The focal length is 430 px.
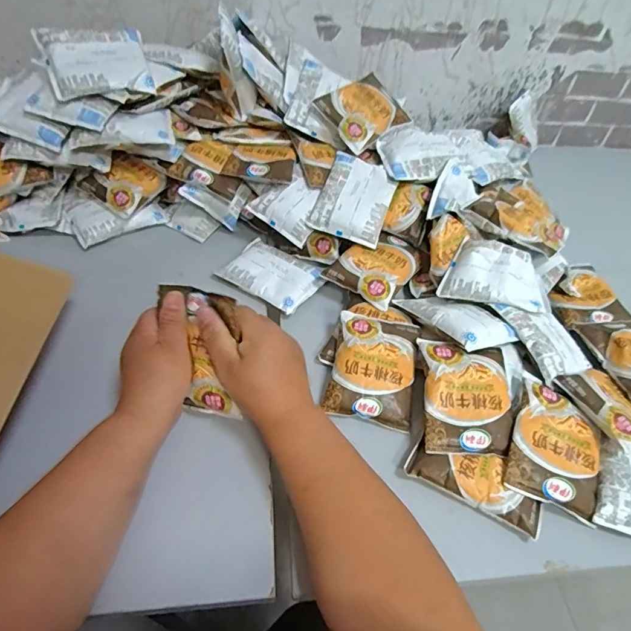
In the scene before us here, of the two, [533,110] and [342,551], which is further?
[533,110]

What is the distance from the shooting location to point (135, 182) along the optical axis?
0.64m

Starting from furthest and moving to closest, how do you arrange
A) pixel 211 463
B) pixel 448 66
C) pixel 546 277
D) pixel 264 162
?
pixel 448 66
pixel 264 162
pixel 546 277
pixel 211 463

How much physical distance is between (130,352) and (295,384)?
154 millimetres

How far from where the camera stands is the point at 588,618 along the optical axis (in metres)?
1.14

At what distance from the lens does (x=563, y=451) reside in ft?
1.31

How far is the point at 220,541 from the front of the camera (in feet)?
1.17

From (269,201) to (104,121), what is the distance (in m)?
0.23

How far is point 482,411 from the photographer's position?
42.1 cm

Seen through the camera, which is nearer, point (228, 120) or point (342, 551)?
point (342, 551)

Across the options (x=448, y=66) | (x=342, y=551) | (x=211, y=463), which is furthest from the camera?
(x=448, y=66)

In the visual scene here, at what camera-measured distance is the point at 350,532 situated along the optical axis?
0.30 meters

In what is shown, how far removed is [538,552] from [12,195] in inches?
30.88

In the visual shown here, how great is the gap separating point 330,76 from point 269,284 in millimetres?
342

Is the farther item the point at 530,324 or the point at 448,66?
the point at 448,66

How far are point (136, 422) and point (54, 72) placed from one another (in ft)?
1.52

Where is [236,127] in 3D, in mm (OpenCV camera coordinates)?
(-116, -272, 655)

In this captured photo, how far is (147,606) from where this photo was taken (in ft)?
1.06

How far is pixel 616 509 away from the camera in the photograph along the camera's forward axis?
14.71 inches

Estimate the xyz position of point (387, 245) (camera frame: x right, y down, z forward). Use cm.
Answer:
(9.6, -9.2, 58.1)

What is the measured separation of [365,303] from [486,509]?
26.8 cm

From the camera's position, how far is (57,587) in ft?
0.92

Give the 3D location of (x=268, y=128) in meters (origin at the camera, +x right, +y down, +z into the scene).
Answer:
(-0.069, -0.273, 0.659)
